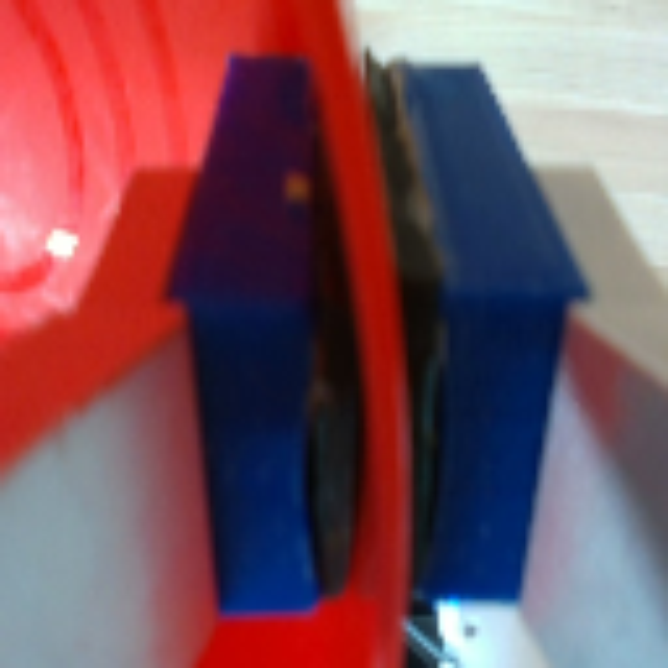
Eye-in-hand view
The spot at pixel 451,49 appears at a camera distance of 33.0cm.
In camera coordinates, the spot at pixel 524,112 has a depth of 34.1cm.
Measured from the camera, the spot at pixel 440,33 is 32.8cm away.
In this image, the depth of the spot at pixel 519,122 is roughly 34.4cm.
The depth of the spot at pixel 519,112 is 34.2cm.
